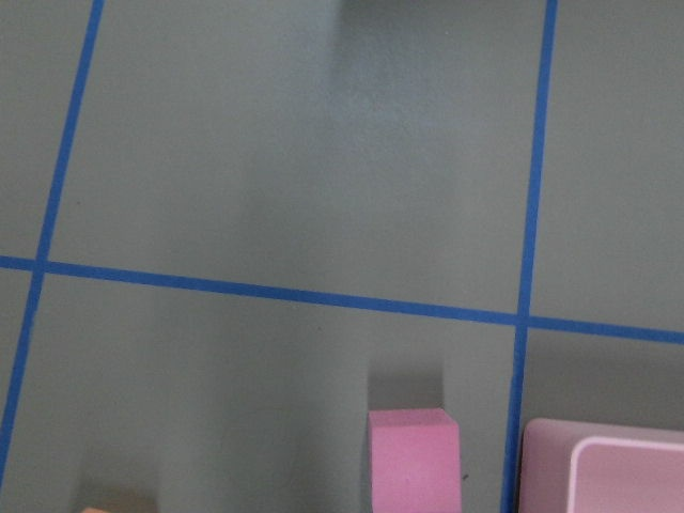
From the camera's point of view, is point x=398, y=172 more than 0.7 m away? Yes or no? No
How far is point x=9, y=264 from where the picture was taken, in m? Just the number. 0.41
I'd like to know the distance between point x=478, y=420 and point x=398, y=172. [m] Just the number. 0.22
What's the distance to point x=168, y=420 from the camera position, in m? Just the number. 0.40
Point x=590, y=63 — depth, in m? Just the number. 0.44
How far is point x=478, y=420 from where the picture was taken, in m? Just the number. 0.40
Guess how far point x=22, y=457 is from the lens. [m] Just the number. 0.39
